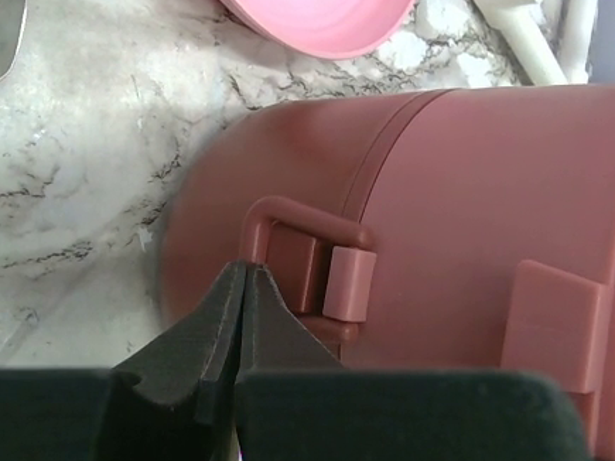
estimated depth of point [372, 44]: 271 mm
Euclidean point [372, 44]–point [605, 78]: 549 mm
depth at point [605, 78]: 694 mm
